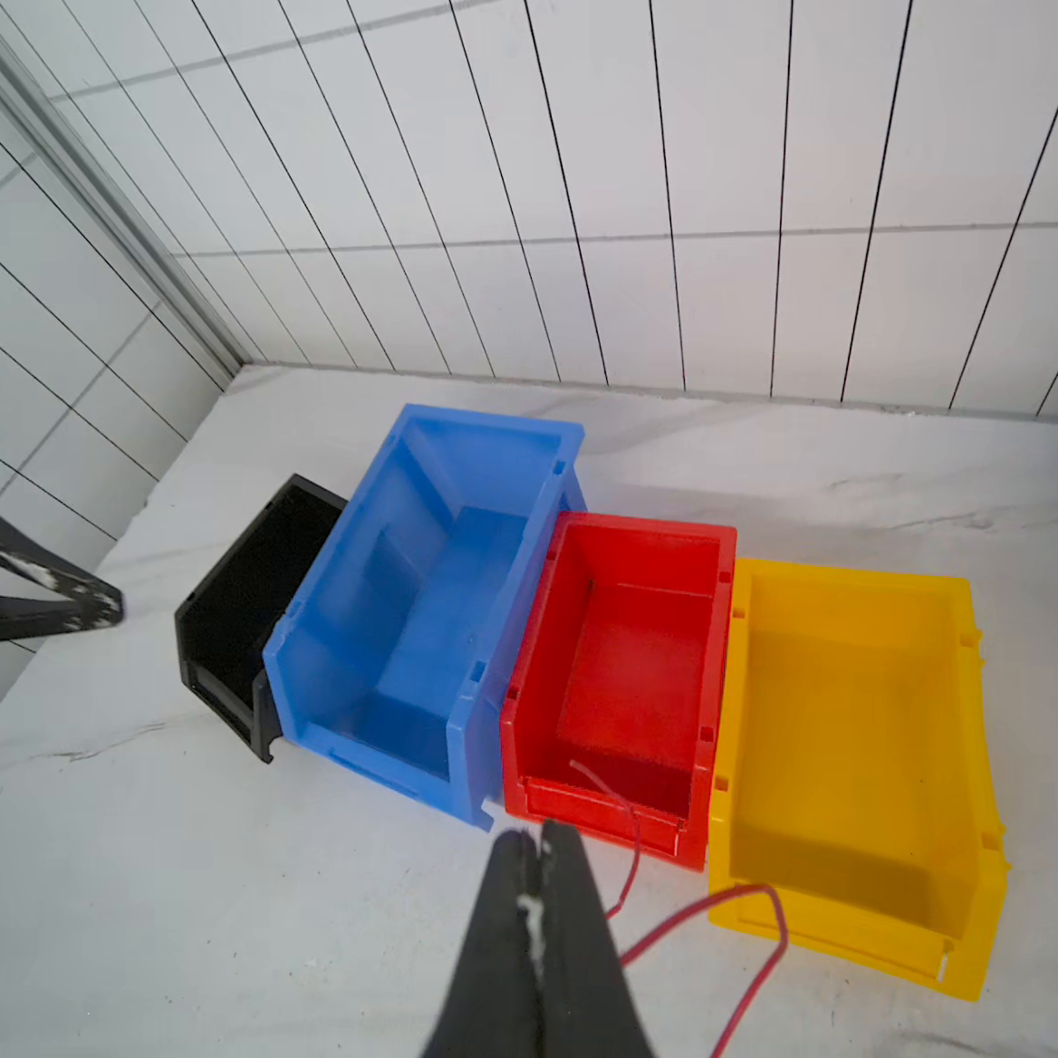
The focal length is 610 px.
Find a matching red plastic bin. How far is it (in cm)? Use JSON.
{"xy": [646, 525], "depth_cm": 39.9}
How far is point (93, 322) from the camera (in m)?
0.68
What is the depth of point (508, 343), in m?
0.62
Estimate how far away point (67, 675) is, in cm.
58.4
